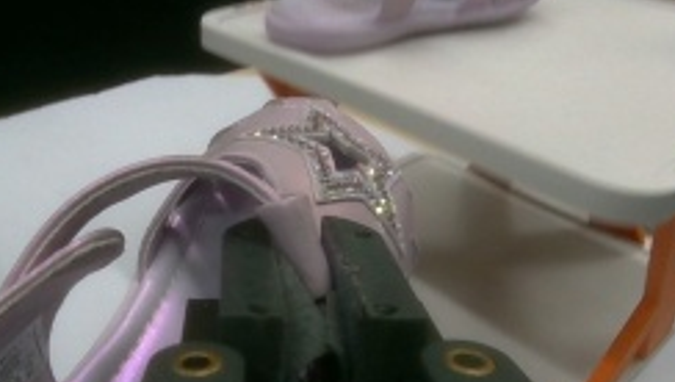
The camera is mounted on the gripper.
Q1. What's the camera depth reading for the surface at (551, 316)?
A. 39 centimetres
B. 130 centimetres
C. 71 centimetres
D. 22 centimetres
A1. A. 39 centimetres

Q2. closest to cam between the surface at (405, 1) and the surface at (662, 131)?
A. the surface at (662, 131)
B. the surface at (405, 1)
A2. A. the surface at (662, 131)

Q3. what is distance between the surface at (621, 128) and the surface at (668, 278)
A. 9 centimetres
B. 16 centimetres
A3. A. 9 centimetres

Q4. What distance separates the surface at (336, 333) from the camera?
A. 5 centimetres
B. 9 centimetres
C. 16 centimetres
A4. B. 9 centimetres

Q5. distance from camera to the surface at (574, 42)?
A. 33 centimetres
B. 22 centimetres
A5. A. 33 centimetres

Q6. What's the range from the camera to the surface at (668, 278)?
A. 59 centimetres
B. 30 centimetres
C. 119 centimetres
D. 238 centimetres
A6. B. 30 centimetres

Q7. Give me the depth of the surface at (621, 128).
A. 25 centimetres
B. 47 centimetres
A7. A. 25 centimetres

